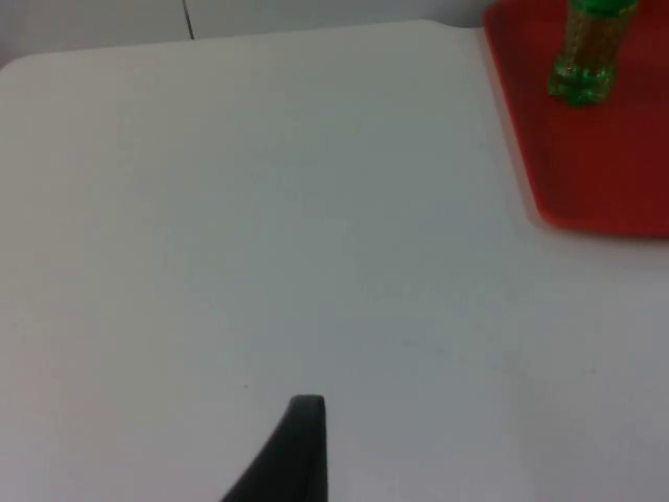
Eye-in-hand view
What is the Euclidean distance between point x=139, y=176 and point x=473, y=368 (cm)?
34.2 centimeters.
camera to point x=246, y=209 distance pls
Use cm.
55.3 centimeters.
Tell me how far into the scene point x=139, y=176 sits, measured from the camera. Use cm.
58.4 centimeters.
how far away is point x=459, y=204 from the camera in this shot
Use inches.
21.6 inches.
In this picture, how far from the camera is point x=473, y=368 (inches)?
17.5 inches.
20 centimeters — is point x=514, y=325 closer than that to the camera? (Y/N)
N.
